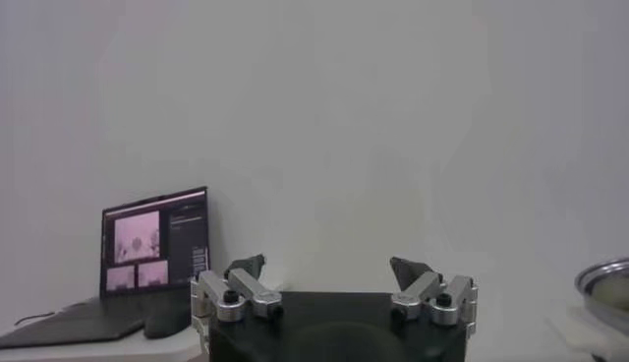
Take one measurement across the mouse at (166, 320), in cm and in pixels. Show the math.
Physical size ≈ 5.0 cm
Edges: (162, 306), (171, 335)
Apparent size = √((171 - 162)² + (335 - 306)²) = 30 px
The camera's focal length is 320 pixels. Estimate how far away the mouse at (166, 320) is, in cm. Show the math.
Depth = focal length × physical size / apparent size = 320 × 5.0 / 30 = 53.3 cm
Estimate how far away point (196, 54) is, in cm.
88.4
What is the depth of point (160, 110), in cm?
90.9
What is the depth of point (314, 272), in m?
0.748
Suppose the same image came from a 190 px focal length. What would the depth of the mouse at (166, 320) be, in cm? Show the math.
Depth = focal length × physical size / apparent size = 190 × 5.0 / 30 = 31.7 cm
